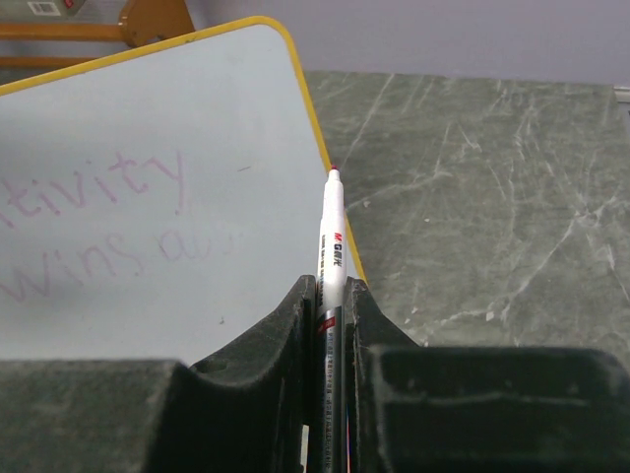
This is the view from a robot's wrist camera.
How far off is point (270, 360) from whoever took this picture, in cm?
=> roughly 8.2 centimetres
Report the depth value at point (507, 176). (Unit: cm)
=> roughly 52.2 centimetres
How far is point (548, 86) from where the picture was taken, in cm?
=> roughly 60.2 centimetres
Find the distance between point (6, 175) and the camera. (Unit: cm)
=> roughly 32.5 centimetres
How far is it from point (270, 360) over to point (6, 175), in cm?
=> roughly 33.1 centimetres
What's the z-distance of point (393, 248) from the camera, in cm?
=> roughly 48.6 centimetres
